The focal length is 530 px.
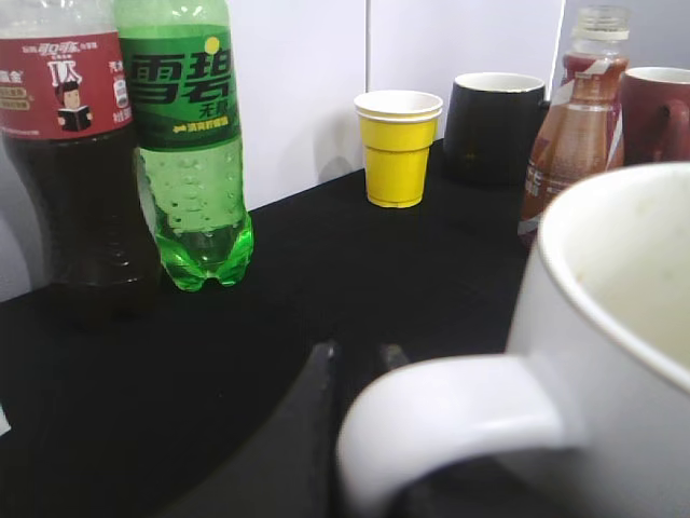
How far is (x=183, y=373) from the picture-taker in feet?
0.873

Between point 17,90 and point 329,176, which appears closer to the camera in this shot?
point 17,90

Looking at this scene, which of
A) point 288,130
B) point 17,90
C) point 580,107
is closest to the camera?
point 17,90

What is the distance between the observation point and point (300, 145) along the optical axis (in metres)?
0.461

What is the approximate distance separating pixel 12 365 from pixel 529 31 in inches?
26.54

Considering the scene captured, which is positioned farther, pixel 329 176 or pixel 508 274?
pixel 329 176

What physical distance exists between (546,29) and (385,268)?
0.536 m

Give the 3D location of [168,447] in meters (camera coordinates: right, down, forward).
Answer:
(-0.075, 0.087, 0.226)

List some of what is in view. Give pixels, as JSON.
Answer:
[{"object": "white cup", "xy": [604, 345]}]

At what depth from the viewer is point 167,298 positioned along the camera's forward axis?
32.5cm

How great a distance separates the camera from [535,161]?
355 mm

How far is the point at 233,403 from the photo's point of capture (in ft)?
0.814

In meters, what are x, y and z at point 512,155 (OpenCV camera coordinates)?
(0.148, -0.076, 0.472)

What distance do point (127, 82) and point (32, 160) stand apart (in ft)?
0.196

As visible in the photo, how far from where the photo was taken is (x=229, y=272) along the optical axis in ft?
1.098

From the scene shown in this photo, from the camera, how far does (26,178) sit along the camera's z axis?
0.265 meters

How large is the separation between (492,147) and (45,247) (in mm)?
354

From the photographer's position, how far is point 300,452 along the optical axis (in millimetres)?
72
